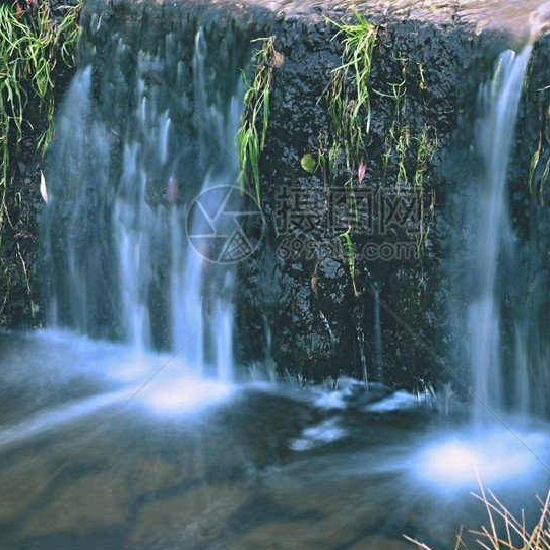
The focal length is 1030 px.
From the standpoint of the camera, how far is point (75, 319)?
209 inches

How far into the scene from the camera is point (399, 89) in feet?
13.5

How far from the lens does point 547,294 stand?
13.2ft

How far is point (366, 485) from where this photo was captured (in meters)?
3.95

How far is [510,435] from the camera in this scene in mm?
4186

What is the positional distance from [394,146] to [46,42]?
189 centimetres

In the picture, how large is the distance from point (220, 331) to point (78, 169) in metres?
1.10

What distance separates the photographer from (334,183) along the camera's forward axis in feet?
14.1

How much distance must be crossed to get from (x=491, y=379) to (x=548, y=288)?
0.48 meters

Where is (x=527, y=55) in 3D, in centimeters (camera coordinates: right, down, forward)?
(95, -83, 383)

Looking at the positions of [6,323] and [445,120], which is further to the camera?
[6,323]

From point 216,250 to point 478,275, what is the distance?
4.06 ft

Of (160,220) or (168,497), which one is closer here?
(168,497)

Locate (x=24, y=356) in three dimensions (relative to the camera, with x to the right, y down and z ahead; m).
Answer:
(-1.24, 0.40, 5.17)

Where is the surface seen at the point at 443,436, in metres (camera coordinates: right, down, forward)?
(0.70, 0.67, 4.27)

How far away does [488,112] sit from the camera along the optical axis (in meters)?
3.97

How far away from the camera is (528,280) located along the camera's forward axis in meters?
4.07

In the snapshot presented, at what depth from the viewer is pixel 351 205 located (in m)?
4.29

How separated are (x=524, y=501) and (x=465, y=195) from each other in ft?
3.97

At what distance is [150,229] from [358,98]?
1.32 meters

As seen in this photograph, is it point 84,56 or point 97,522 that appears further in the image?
point 84,56
